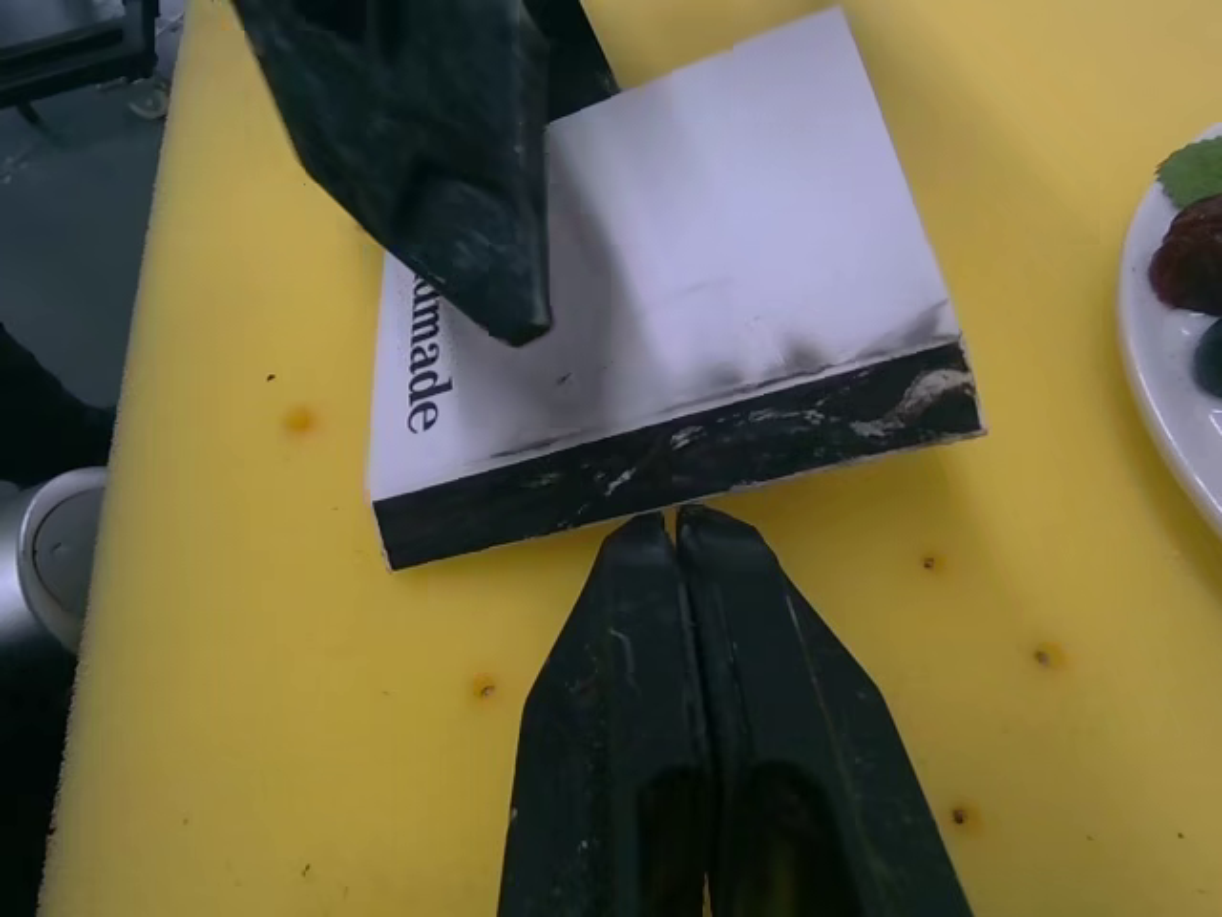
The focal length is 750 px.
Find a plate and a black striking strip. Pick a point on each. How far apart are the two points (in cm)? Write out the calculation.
Plate: pixel (1159, 335), depth ≈ 10.6 cm
Black striking strip: pixel (913, 400), depth ≈ 9.1 cm
Offset in the image plane ≈ 4.3 cm
Depth offset = 10.6 - 9.1 = 1.5 cm
Straight-line distance = sqrt(offset in the image plane^2 + depth offset^2) = sqrt(4.3^2 + 1.5^2) = 4.6 cm
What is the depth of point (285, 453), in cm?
12.8
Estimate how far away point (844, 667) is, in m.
0.069
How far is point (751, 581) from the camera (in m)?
0.076
